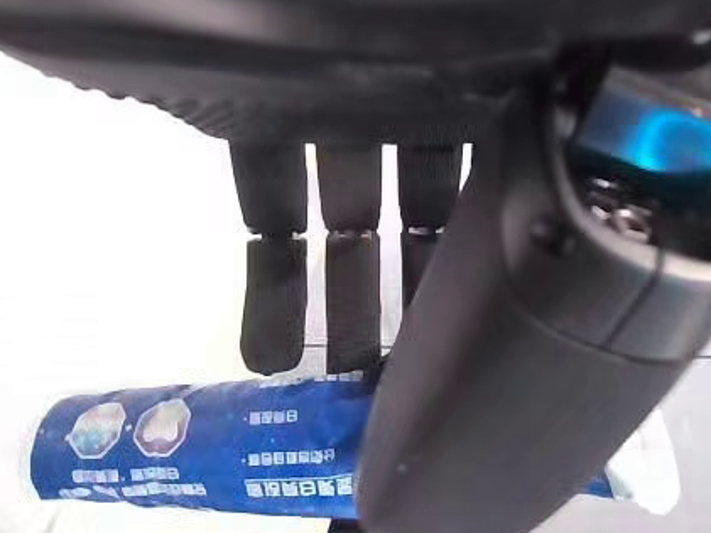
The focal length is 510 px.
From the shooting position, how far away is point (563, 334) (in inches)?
1.96

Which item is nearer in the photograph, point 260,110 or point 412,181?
point 260,110

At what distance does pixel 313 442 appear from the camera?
114 mm

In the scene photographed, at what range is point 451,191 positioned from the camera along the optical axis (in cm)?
13.0

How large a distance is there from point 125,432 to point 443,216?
0.319 ft

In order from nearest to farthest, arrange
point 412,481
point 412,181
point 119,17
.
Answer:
point 119,17 < point 412,481 < point 412,181

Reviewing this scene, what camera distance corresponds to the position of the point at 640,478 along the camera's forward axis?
0.076 meters

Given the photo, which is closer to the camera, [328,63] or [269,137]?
[328,63]

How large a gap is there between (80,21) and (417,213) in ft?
0.318

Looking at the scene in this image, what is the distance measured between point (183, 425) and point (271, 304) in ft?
0.126

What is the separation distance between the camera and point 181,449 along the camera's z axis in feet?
0.411

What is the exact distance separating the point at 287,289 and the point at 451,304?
0.093m

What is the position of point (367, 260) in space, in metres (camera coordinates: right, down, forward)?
(0.004, -0.002, 0.146)

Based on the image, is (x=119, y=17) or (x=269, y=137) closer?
(x=119, y=17)

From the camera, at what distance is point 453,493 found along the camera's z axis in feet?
0.226

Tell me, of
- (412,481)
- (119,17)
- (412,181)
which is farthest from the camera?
(412,181)

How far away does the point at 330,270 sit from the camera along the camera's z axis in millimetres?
147

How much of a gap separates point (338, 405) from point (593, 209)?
0.084m

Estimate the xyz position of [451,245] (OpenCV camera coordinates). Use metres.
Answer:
(0.012, -0.003, 0.060)

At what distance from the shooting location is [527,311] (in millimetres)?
50

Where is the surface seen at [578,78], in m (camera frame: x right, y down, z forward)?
(0.022, -0.019, 0.048)

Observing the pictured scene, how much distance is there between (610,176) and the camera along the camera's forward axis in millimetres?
50
